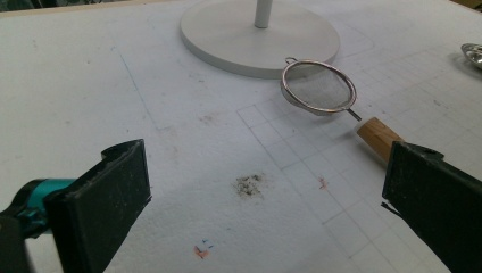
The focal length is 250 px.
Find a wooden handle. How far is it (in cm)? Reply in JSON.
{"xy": [375, 133], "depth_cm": 19.2}
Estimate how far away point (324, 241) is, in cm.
15.5
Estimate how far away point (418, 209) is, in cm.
7.9
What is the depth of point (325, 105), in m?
0.246
